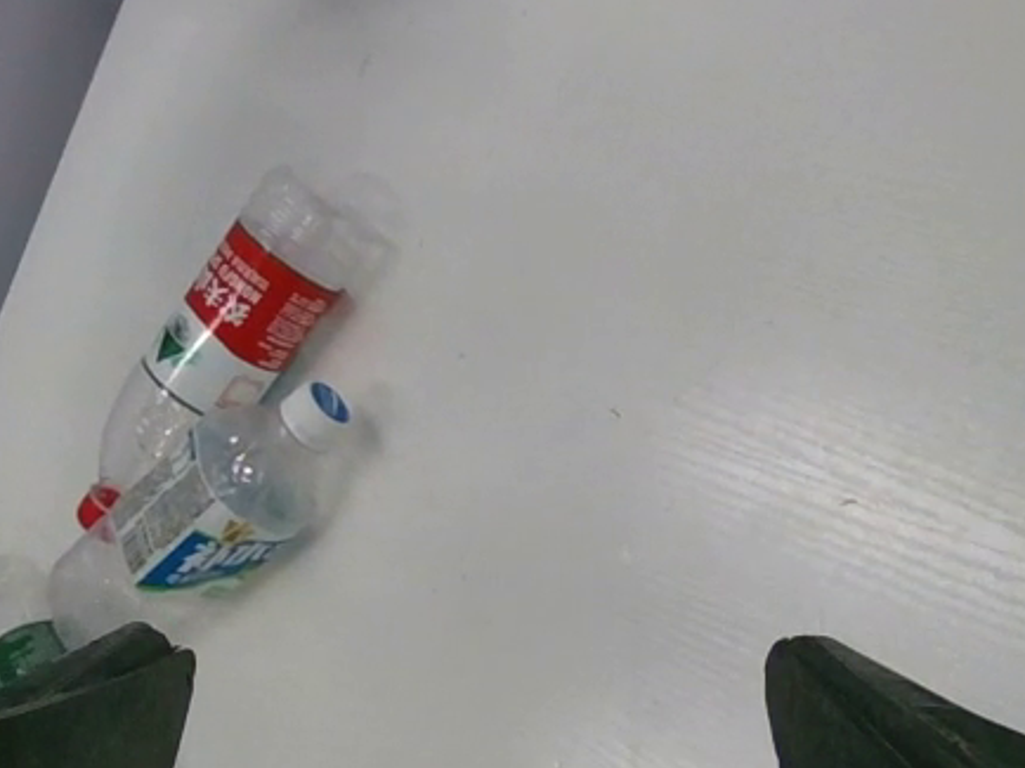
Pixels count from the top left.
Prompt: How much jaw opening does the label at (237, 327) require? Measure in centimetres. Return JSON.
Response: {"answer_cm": 6.0}

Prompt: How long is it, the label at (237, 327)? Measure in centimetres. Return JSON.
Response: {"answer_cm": 8.7}

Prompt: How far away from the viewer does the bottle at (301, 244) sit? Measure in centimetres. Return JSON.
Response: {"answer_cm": 50.1}

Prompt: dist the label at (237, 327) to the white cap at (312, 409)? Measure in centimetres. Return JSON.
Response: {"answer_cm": 6.8}

